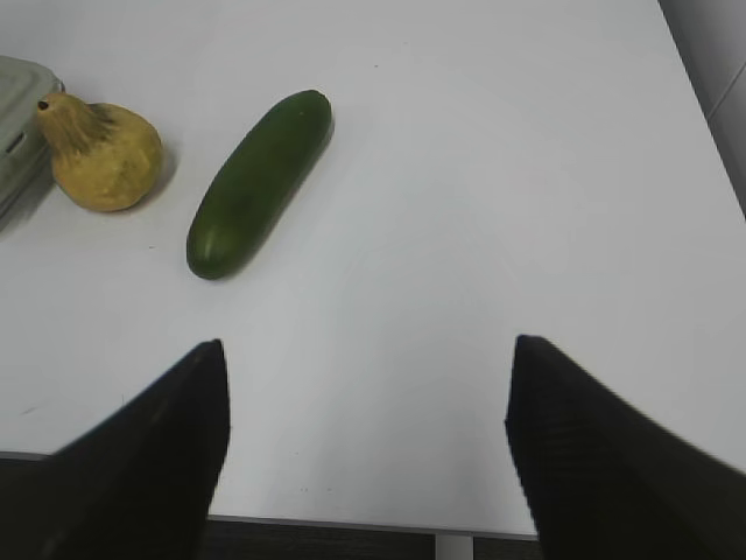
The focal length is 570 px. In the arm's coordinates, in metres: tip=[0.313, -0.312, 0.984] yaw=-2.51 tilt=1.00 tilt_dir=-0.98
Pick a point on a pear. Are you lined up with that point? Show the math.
Pear: pixel (105, 156)
Going straight down, the gripper lands at: (338, 531)
Offset right in the image ≈ -0.156 m
Offset up in the image ≈ 0.220 m
Image right, in the arm's axes = (cos(yaw), sin(yaw)) = (cos(-2.51), sin(-2.51)) = (-0.807, -0.590)
Image up, in the arm's axes = (-sin(yaw), cos(yaw)) = (0.590, -0.807)
Move = offset right × image right + offset up × image up = -0.156 × (-0.807, -0.590) + 0.220 × (0.590, -0.807) = (0.256, -0.086) m
New position = tip + move = (0.313, -0.312) + (0.256, -0.086) = (0.569, -0.398) m
Distance to move = √(0.256² + (-0.086)²) = 0.270 m
Lined up (within 0.02 m)? 0.270 ≥ 0.02, so no
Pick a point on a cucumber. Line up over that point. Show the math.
Cucumber: pixel (258, 182)
Going straight down, the gripper lands at: (338, 531)
Offset right in the image ≈ -0.059 m
Offset up in the image ≈ 0.213 m
Image right, in the arm's axes = (cos(yaw), sin(yaw)) = (cos(-2.51), sin(-2.51)) = (-0.807, -0.590)
Image up, in the arm's axes = (-sin(yaw), cos(yaw)) = (0.590, -0.807)
Move = offset right × image right + offset up × image up = -0.059 × (-0.807, -0.590) + 0.213 × (0.590, -0.807) = (0.173, -0.137) m
New position = tip + move = (0.313, -0.312) + (0.173, -0.137) = (0.486, -0.449) m
Distance to move = √(0.173² + (-0.137)²) = 0.221 m
Lined up before moving (within 0.02 m)? 0.221 ≥ 0.02, so no
